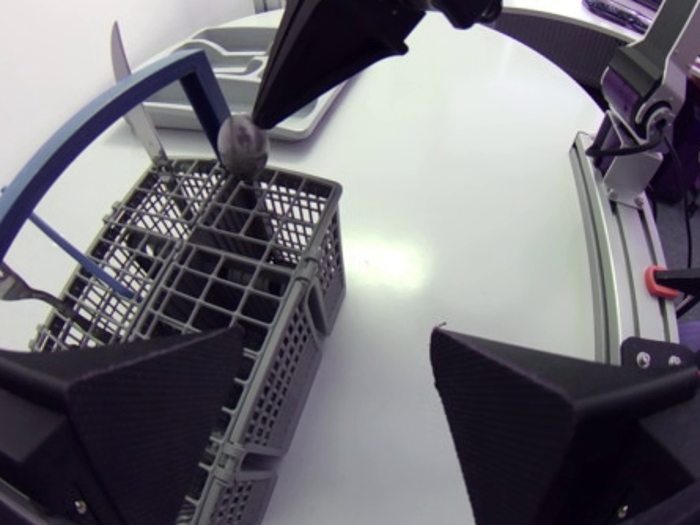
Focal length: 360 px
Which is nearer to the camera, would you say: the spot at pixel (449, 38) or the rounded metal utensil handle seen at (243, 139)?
The rounded metal utensil handle seen at (243, 139)

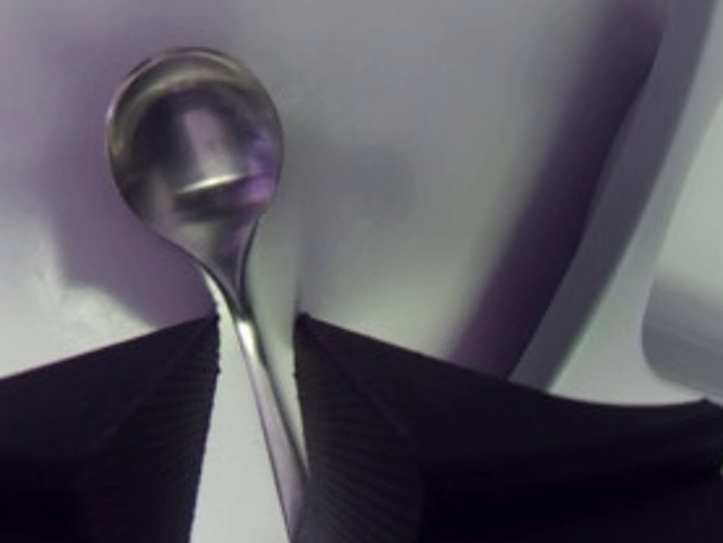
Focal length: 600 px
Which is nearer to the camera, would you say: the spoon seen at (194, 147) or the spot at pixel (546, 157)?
The spoon seen at (194, 147)

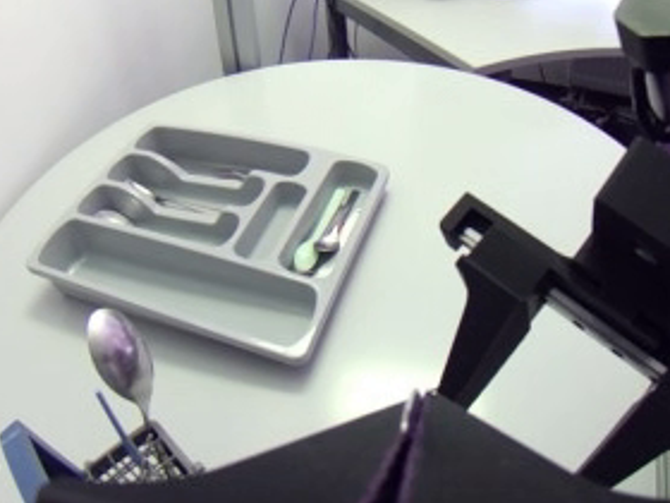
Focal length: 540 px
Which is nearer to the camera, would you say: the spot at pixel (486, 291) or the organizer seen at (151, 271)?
The spot at pixel (486, 291)

